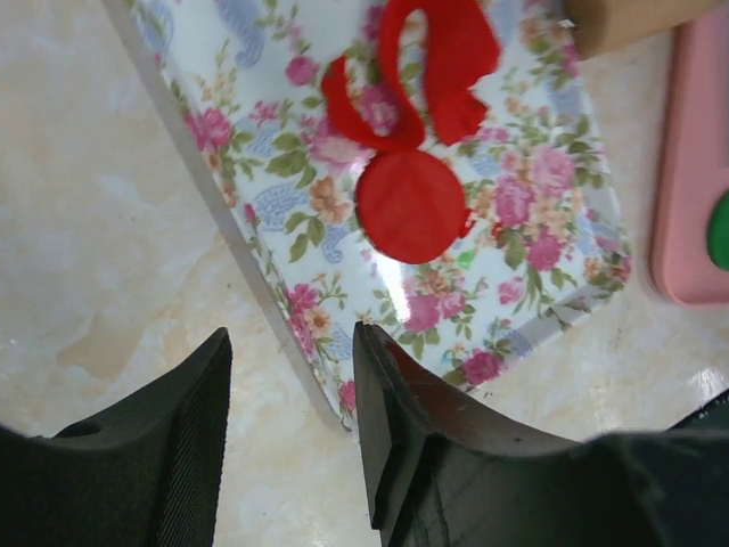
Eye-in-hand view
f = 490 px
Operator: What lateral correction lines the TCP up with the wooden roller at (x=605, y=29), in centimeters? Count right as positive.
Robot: 15.9
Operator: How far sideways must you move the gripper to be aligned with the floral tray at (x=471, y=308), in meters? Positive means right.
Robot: 0.103
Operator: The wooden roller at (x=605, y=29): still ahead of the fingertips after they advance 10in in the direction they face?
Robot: no
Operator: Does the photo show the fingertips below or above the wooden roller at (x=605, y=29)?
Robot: below
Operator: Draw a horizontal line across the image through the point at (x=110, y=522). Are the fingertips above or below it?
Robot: above
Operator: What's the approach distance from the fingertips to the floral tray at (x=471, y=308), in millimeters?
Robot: 93
